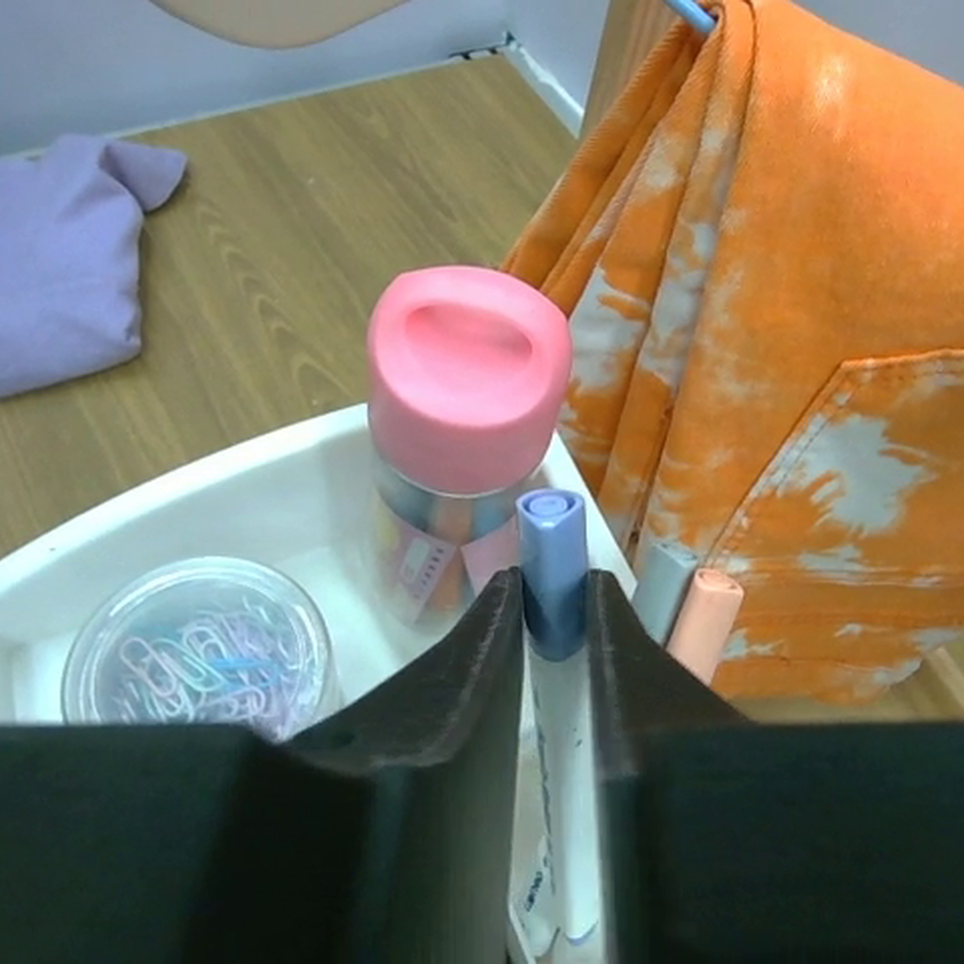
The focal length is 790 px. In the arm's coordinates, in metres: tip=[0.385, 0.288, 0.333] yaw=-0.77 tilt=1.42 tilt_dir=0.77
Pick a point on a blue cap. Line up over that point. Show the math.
Blue cap: at (553, 513)
Where the gripper would land: (555, 590)
Error right in the picture ≈ -0.003 m
Error up in the picture ≈ 0.006 m
Picture right, in the arm's axes = (cos(yaw), sin(yaw)) = (cos(-0.77), sin(-0.77)) = (0.718, -0.696)
Picture up, in the arm's axes = (-sin(yaw), cos(yaw)) = (0.696, 0.718)
Move = error right × picture right + error up × picture up = -0.003 × (0.718, -0.696) + 0.006 × (0.696, 0.718) = (0.002, 0.006) m
Target = tip + move = (0.385, 0.288) + (0.002, 0.006) = (0.387, 0.294) m
Length of the move = √(0.002² + 0.006²) = 0.006 m
Lined up before the move (within 0.02 m)? 0.006 < 0.02, so yes
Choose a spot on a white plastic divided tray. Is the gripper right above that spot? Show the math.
White plastic divided tray: at (276, 501)
Where the gripper would land: (555, 590)
Error right in the picture ≈ -0.067 m
Error up in the picture ≈ 0.051 m
Picture right, in the arm's axes = (cos(yaw), sin(yaw)) = (cos(-0.77), sin(-0.77)) = (0.718, -0.696)
Picture up, in the arm's axes = (-sin(yaw), cos(yaw)) = (0.696, 0.718)
Move = error right × picture right + error up × picture up = -0.067 × (0.718, -0.696) + 0.051 × (0.696, 0.718) = (-0.013, 0.083) m
Target = tip + move = (0.385, 0.288) + (-0.013, 0.083) = (0.372, 0.371) m
Length of the move = √((-0.013)² + 0.083²) = 0.084 m
Lined up (within 0.02 m)? 0.084 ≥ 0.02, so no
